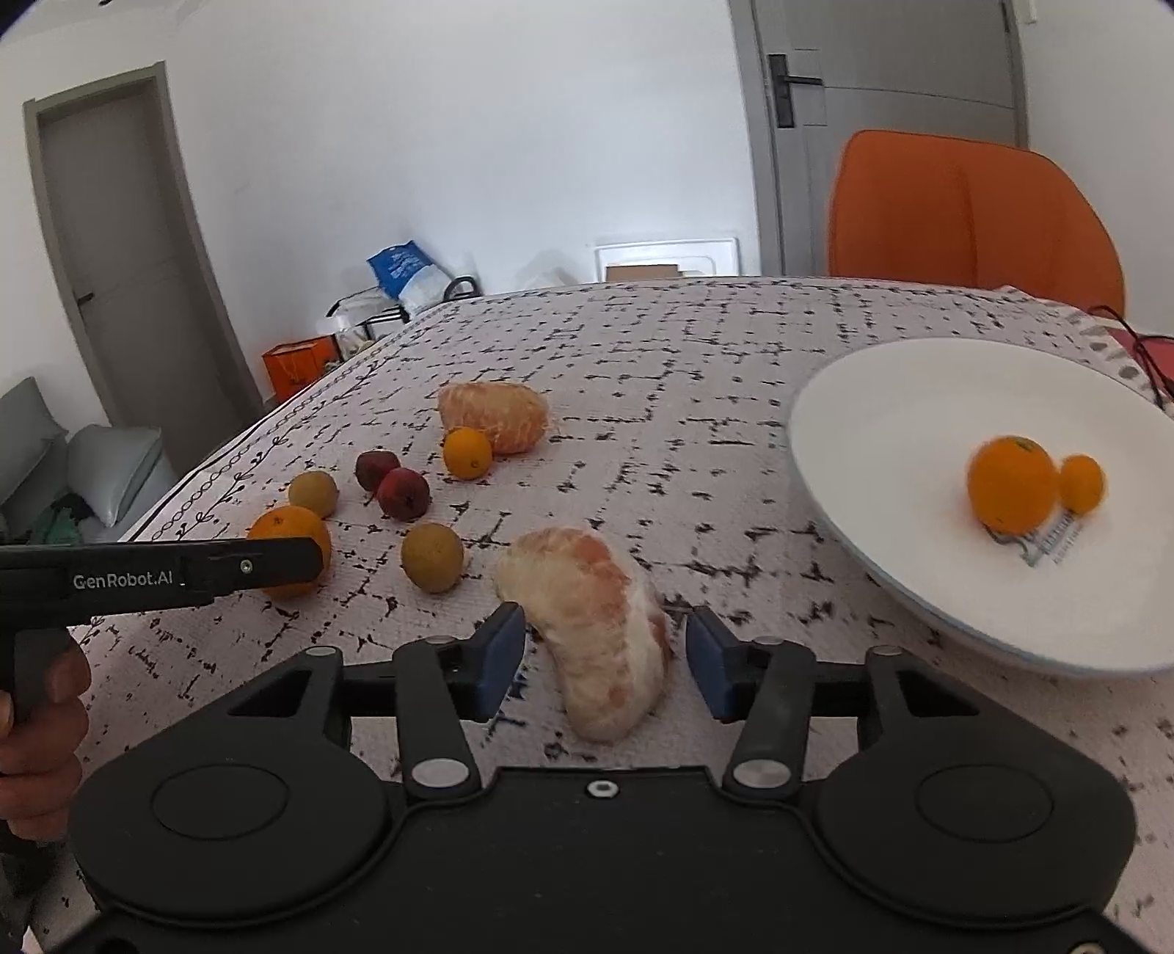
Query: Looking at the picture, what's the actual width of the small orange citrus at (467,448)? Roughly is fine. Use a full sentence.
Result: The span of the small orange citrus at (467,448) from edge to edge is 1 inch.
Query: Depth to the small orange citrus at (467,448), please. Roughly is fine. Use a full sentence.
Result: From the lens, the small orange citrus at (467,448) is about 10 inches away.
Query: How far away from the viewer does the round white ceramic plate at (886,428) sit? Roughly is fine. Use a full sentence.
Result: The scene depth at the round white ceramic plate at (886,428) is 9 inches.
